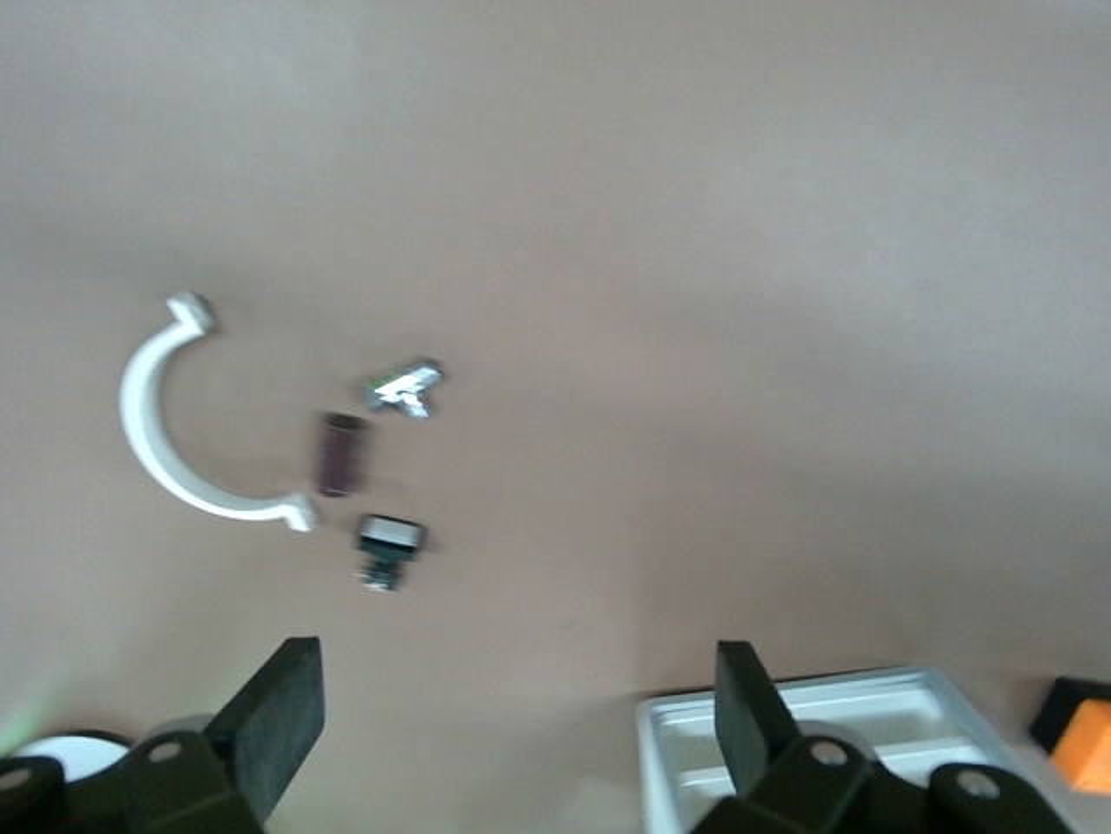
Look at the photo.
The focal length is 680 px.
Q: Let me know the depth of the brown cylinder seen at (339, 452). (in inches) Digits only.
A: 20.4
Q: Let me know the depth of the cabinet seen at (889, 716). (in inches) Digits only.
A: 25.2
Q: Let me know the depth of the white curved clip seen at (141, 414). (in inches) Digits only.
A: 20.0
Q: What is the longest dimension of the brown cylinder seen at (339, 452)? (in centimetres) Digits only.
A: 6.4
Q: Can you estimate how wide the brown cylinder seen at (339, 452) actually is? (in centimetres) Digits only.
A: 3.5
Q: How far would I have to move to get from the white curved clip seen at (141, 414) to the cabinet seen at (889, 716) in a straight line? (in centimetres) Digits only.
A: 70.8
